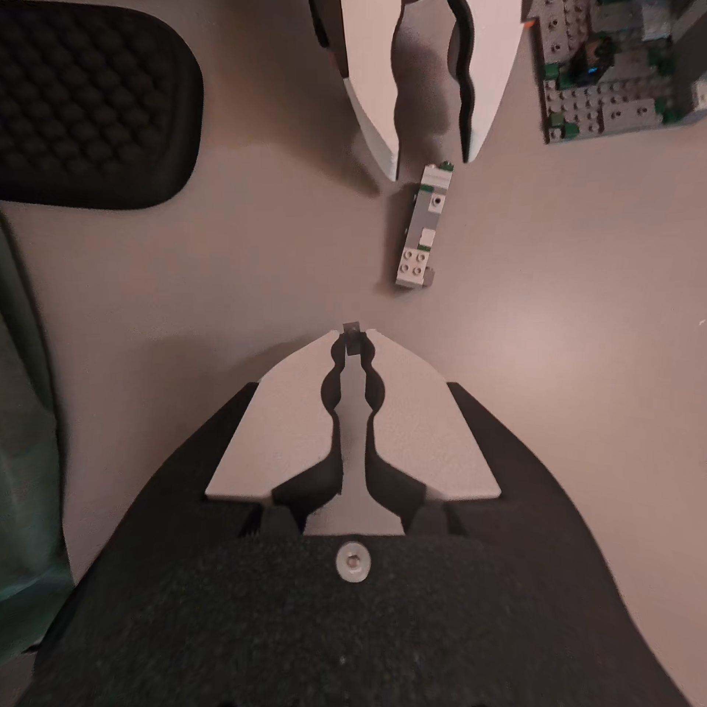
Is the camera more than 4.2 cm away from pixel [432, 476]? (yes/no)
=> Yes.
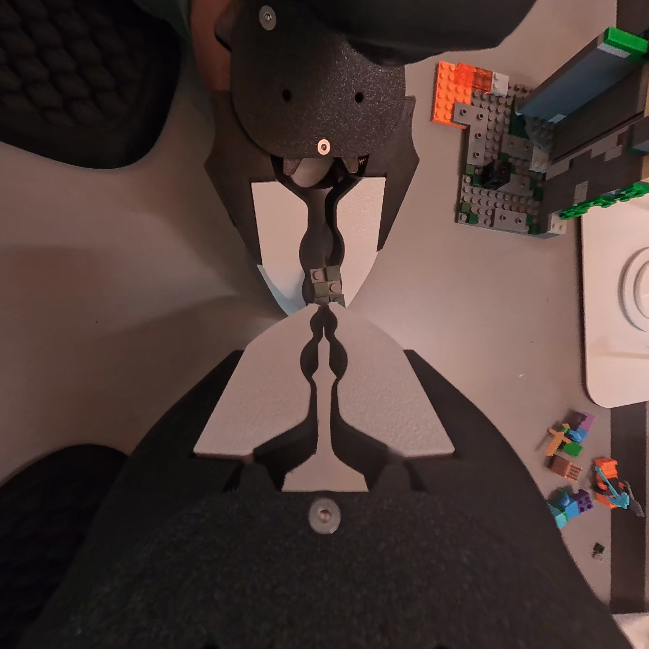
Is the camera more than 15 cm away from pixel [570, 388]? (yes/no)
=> Yes.
